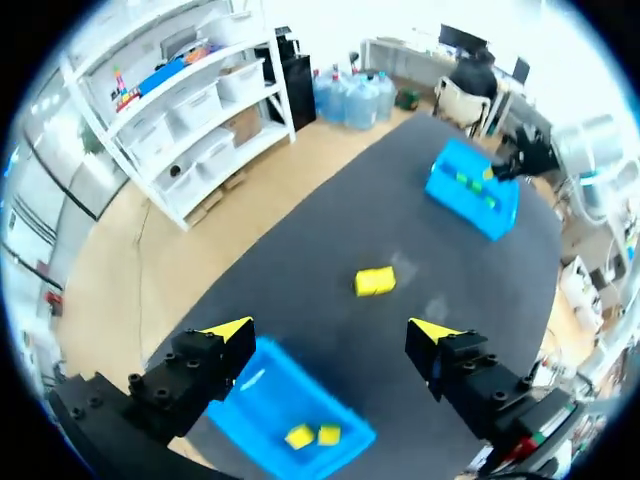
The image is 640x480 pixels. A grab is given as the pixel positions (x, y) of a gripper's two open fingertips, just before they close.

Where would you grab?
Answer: [[370, 267], [376, 299]]

